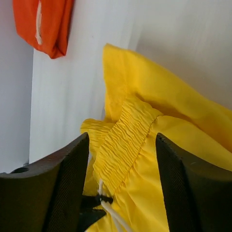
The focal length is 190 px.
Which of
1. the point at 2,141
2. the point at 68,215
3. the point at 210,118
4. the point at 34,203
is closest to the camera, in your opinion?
the point at 34,203

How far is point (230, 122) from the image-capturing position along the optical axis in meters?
0.152

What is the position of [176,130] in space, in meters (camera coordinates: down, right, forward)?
(0.013, 0.054, 0.168)

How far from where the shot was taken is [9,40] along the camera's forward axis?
0.557 m

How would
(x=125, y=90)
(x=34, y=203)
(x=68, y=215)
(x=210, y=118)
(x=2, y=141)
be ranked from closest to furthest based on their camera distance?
(x=34, y=203) → (x=68, y=215) → (x=210, y=118) → (x=125, y=90) → (x=2, y=141)

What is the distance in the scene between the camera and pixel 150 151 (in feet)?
0.609

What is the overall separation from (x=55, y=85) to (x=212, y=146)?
0.411 meters

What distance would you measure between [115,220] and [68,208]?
0.497ft

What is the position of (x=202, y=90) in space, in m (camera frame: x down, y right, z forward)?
(-0.027, 0.092, 0.196)

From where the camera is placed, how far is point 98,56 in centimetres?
33.2

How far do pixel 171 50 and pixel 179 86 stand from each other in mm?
78

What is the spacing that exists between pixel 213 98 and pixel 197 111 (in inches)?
1.59

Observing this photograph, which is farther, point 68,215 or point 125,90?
point 125,90

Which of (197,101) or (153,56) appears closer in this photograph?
(197,101)

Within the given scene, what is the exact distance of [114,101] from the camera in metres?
0.225

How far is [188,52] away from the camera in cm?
20.5

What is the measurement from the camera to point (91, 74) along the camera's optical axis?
355 millimetres

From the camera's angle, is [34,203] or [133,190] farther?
[133,190]

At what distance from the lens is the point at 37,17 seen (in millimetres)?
389

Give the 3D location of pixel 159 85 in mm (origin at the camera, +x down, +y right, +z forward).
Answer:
(-29, 41, 176)

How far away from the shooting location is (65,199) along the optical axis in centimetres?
9.3

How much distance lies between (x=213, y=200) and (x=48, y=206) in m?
0.061

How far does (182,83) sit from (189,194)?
0.114 m
